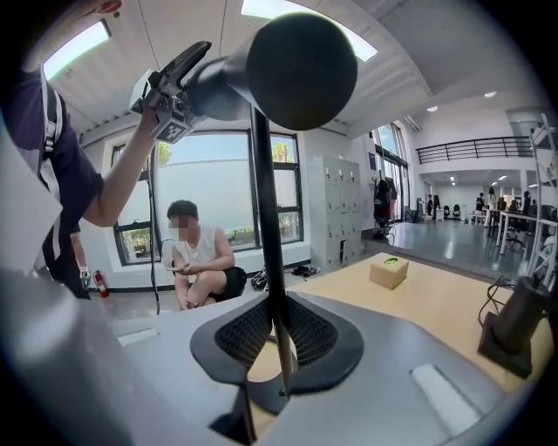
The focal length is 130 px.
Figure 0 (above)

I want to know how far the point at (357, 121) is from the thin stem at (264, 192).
3.3 metres.

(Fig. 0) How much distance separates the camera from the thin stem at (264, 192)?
0.1 metres.

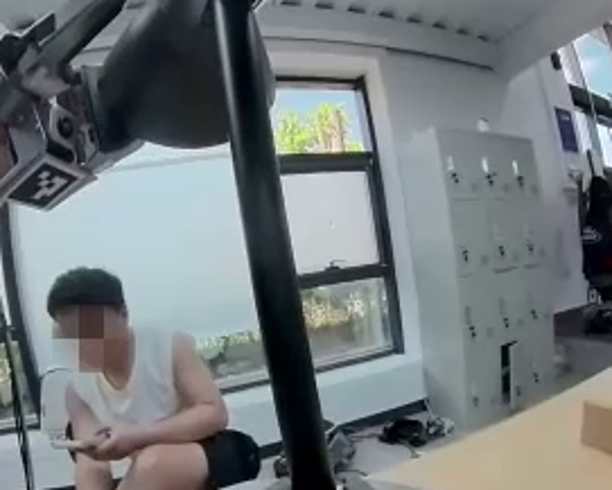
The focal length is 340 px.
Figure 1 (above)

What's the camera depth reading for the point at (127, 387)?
0.9 metres.

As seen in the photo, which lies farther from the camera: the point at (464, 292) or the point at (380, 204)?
The point at (380, 204).

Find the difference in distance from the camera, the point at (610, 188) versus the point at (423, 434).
0.3 metres.

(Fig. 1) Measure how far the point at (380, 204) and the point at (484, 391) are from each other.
1.5 metres.

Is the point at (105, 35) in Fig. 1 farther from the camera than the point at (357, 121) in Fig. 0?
No.

